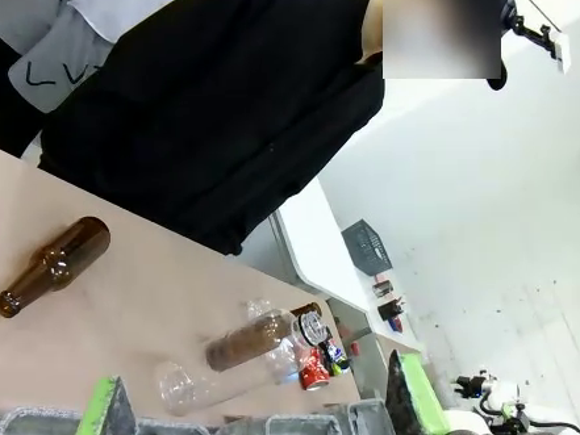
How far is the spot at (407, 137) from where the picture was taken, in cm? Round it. ~259 cm
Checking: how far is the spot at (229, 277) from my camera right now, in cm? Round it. ~90 cm
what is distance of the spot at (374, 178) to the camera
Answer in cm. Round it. ~287 cm
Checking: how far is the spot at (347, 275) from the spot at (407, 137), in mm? ~1168 mm
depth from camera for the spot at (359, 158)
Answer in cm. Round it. ~268 cm
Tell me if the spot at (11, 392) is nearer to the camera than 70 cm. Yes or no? Yes
